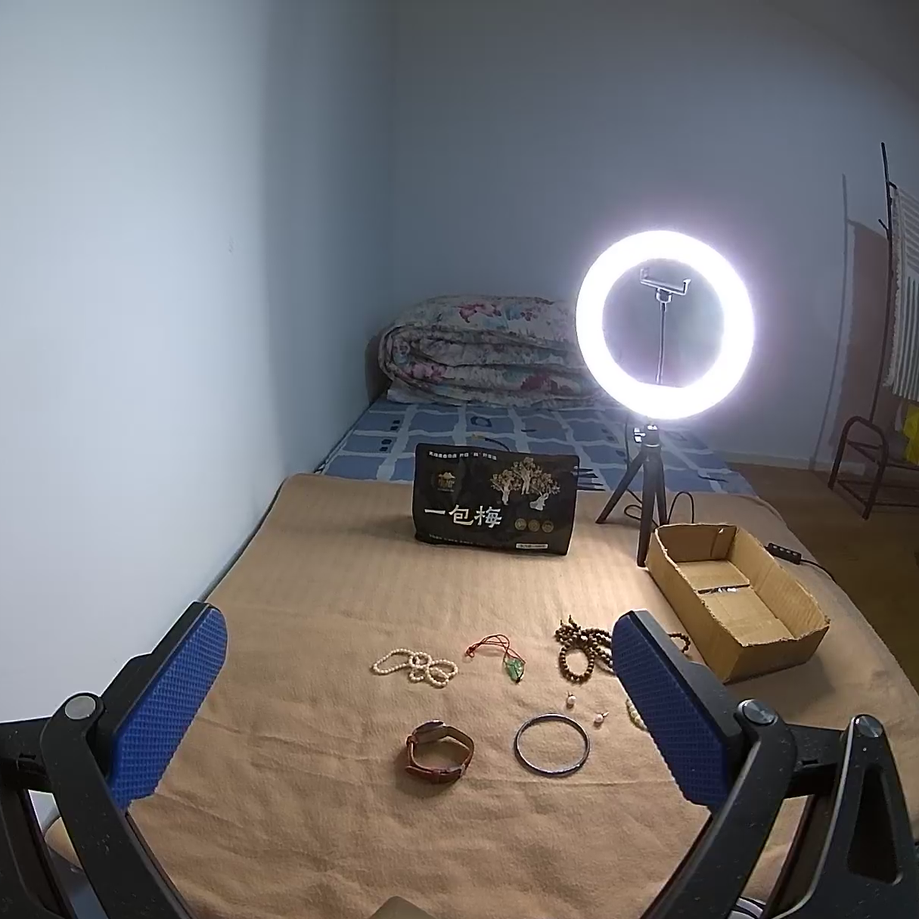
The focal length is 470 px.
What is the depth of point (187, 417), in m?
0.53
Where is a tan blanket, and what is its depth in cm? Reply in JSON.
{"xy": [299, 591], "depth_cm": 57.6}
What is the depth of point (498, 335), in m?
1.31
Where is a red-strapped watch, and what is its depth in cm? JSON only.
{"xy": [439, 750], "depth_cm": 36.8}
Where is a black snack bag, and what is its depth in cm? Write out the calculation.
Location: (495, 501)
Edge pixels: (412, 492), (575, 506)
Apparent span = √((575 − 412)² + (506 − 492)²) = 164 px
Actual span ≈ 23.5 cm
Depth = focal length × actual span ÷ apparent span = 470 × 23.5 ÷ 164 = 67.3 cm
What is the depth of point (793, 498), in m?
1.49
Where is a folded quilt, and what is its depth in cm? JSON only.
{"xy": [479, 349], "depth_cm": 134.2}
